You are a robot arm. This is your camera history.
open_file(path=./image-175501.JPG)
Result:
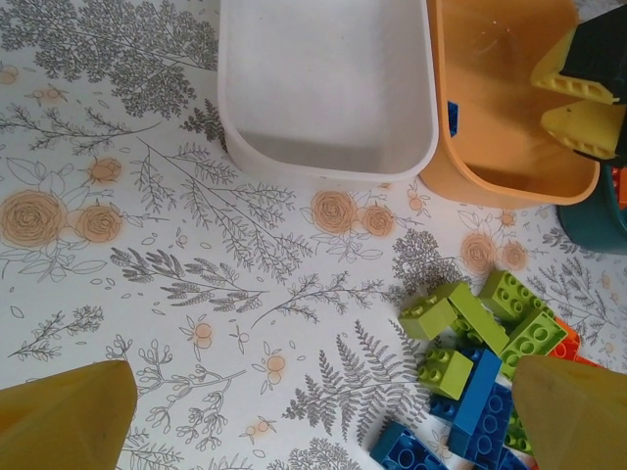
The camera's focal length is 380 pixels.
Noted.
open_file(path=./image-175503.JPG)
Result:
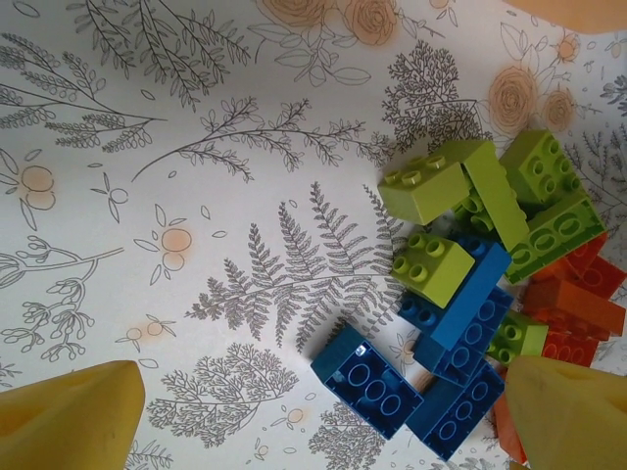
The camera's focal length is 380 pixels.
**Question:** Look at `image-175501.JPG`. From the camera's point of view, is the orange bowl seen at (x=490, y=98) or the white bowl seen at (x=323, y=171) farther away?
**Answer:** orange bowl

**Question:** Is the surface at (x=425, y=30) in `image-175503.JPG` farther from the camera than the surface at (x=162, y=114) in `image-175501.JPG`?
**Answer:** No

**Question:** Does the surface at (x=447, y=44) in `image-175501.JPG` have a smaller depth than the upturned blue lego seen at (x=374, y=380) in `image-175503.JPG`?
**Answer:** No

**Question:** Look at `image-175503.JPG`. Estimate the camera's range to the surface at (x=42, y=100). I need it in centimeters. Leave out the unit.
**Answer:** 14.5

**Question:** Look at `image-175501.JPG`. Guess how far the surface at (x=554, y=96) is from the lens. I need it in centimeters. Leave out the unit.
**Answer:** 37.5

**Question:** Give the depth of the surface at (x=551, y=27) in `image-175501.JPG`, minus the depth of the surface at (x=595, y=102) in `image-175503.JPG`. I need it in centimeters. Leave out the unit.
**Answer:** 12.4

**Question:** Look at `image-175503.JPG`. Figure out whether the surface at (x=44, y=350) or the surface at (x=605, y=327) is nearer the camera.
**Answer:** surface at (x=44, y=350)

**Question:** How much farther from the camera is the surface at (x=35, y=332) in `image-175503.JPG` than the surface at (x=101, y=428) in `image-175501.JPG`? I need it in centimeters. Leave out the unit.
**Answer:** 7.9

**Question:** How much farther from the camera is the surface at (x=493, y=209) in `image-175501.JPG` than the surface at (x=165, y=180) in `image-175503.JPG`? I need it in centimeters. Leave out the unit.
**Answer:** 20.6

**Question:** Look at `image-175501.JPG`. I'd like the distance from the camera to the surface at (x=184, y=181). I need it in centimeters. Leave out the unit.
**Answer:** 28.8

